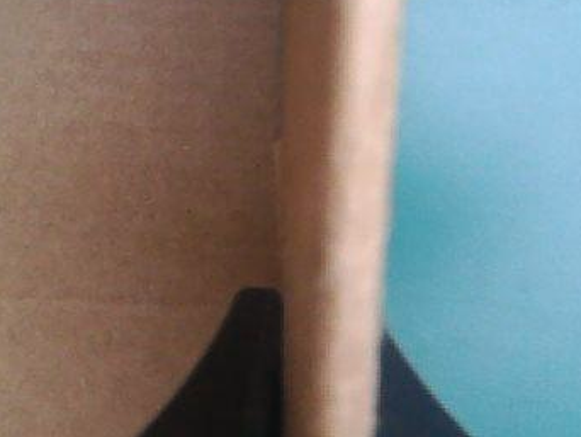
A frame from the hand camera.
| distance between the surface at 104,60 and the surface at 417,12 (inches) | 2 |
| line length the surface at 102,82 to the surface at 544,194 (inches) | 3 |
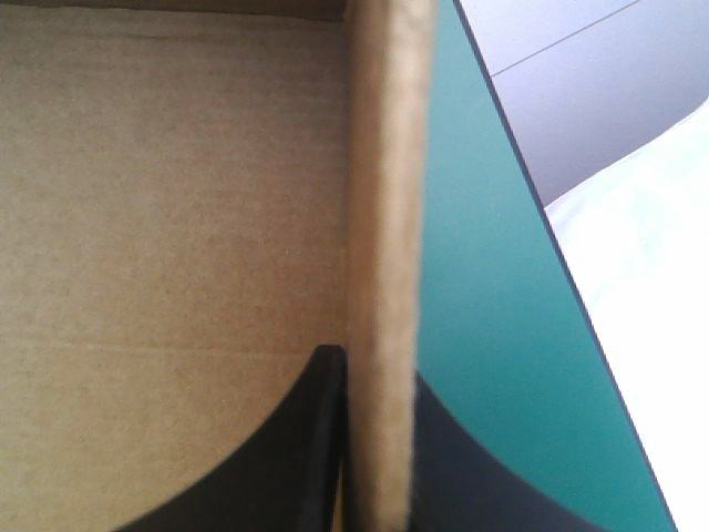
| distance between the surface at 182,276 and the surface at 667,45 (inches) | 11 |
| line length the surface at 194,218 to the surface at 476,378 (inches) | 5 |
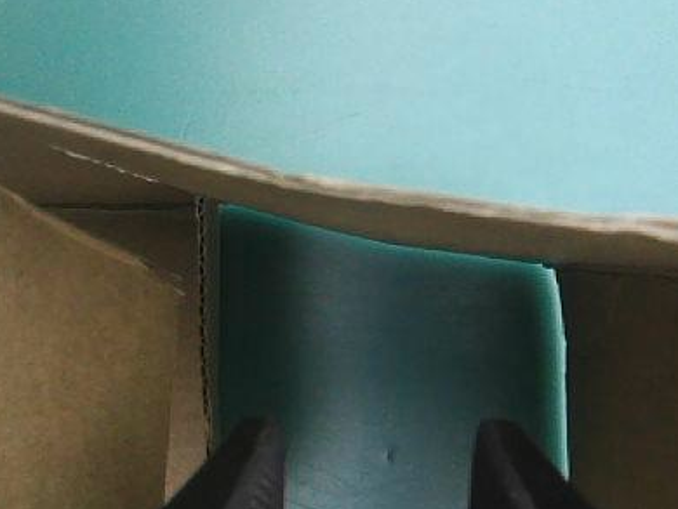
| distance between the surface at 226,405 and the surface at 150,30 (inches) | 5 |
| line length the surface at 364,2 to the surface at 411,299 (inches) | 4 |
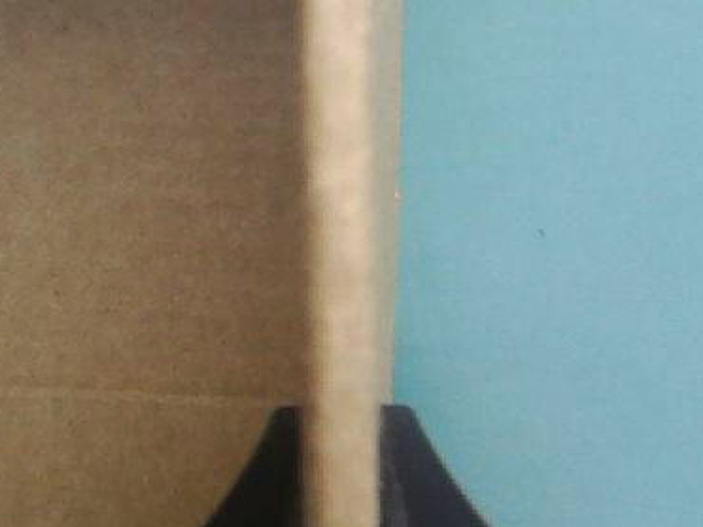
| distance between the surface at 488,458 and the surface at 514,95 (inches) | 6 |
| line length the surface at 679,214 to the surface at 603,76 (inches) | 3 |
